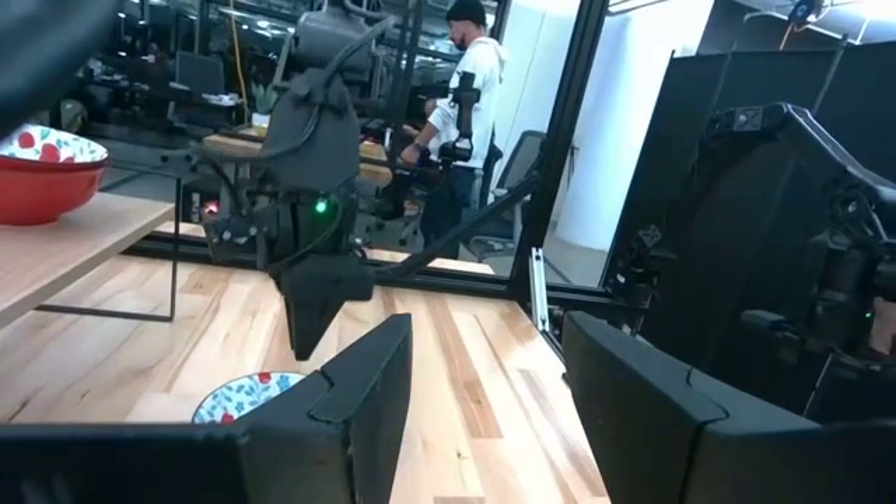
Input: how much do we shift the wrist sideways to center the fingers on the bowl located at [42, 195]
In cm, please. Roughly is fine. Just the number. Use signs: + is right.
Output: -33
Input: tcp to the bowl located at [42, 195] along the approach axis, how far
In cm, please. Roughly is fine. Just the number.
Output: 25
